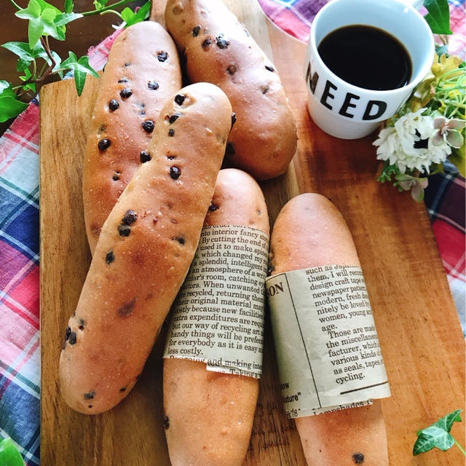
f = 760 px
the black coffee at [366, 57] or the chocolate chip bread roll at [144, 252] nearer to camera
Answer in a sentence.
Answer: The chocolate chip bread roll is nearer the lens.
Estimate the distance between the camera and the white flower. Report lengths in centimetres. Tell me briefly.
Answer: Roughly 51.0 centimetres from the viewpoint.
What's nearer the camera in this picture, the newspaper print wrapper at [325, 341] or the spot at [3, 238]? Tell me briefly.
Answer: The newspaper print wrapper at [325, 341], I think.
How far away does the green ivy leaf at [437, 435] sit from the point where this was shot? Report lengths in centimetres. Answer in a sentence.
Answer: I'd say 48.1 centimetres.
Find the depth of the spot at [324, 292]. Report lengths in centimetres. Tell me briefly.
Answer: About 47.5 centimetres.
